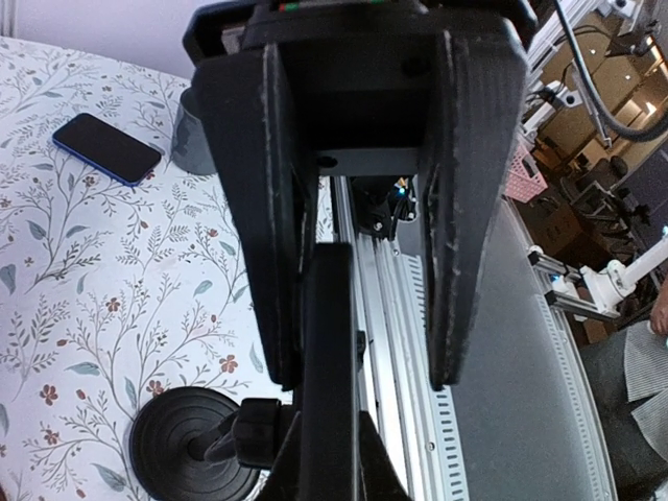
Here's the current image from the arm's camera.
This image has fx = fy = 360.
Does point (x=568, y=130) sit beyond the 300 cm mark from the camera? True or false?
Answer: true
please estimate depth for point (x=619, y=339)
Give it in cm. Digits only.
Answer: 74.7
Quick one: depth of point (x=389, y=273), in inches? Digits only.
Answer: 19.2
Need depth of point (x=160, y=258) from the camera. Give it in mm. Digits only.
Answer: 341
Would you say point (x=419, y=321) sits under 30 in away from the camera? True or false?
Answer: true
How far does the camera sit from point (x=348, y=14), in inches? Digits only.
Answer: 2.5
